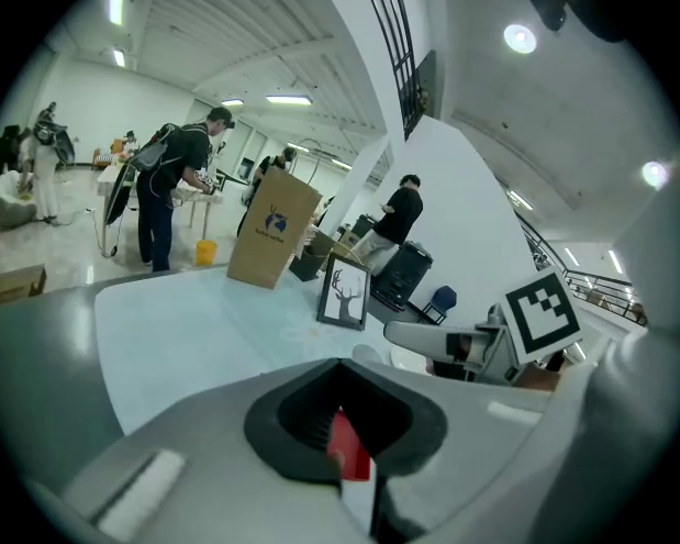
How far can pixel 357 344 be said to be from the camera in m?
0.405

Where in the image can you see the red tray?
[348, 446]

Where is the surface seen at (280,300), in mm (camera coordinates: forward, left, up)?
(403, 151, -73)

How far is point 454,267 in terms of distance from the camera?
266.8 centimetres

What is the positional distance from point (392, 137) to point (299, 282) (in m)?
3.030

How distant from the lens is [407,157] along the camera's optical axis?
9.023 ft

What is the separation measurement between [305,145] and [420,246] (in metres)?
4.507

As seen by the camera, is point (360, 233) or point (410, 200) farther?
point (360, 233)

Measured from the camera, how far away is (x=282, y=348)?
286 millimetres

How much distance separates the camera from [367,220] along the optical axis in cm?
247.3

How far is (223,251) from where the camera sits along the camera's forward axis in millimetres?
1929

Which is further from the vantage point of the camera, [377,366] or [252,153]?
[252,153]

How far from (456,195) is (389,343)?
325.8 cm

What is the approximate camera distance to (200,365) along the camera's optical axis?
6.88 inches

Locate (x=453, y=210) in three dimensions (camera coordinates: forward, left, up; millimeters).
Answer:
(2568, -2029, 1112)

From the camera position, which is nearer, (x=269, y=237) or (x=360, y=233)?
(x=269, y=237)

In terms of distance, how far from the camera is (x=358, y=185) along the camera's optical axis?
2.408 meters

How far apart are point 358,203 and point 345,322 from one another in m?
4.467
